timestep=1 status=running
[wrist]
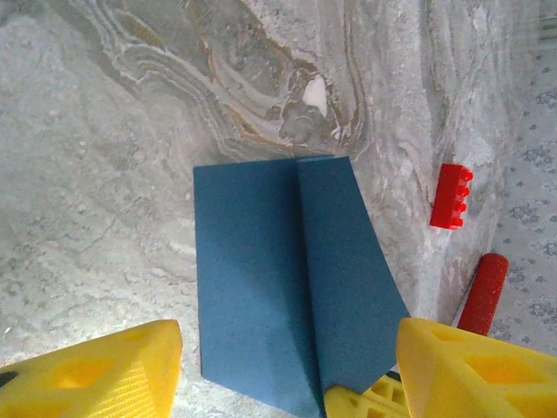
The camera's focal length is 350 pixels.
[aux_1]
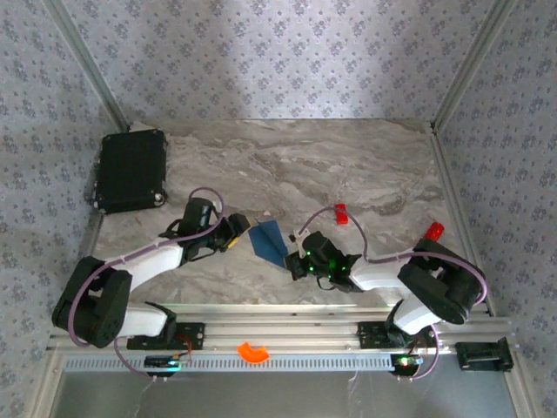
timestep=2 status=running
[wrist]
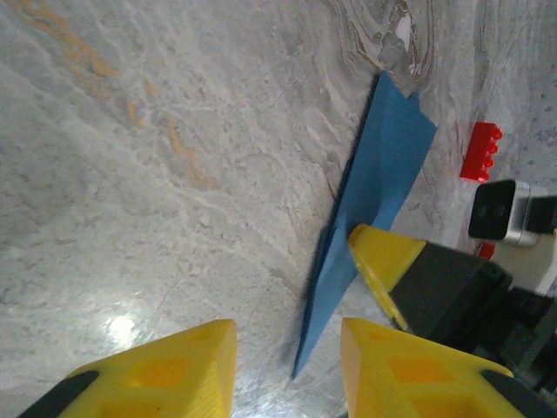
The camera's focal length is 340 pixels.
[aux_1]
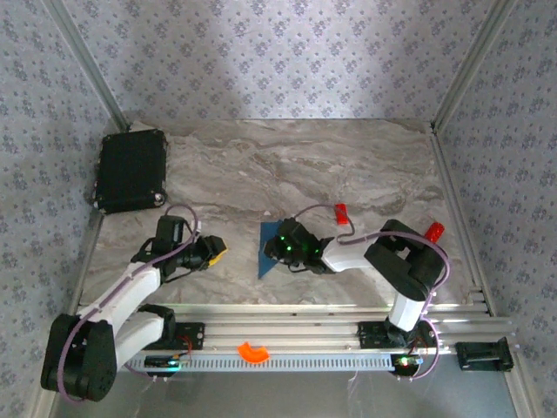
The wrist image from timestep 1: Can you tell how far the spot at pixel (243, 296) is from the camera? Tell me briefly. Close to 165 mm.
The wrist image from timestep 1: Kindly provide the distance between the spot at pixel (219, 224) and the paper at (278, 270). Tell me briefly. About 49 mm.
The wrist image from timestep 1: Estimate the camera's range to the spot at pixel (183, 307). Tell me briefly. 141 mm from the camera.
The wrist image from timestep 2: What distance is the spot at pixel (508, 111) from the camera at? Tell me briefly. It's about 484 mm away.
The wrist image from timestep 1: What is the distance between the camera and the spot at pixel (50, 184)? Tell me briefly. I'd say 99 mm.
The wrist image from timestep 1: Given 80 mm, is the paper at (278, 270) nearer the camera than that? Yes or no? no
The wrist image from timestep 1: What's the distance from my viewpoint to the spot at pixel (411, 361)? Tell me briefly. The camera is 84 mm from the spot at pixel (411, 361).
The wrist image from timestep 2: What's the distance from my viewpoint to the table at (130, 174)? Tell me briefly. I'd estimate 109 mm.
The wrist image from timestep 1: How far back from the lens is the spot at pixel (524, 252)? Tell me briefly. The camera is 649 mm from the spot at pixel (524, 252).
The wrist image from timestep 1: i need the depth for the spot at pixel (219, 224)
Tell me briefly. I'd say 148 mm.
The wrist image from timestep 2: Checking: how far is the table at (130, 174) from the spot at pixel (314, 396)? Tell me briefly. 221 mm or so.
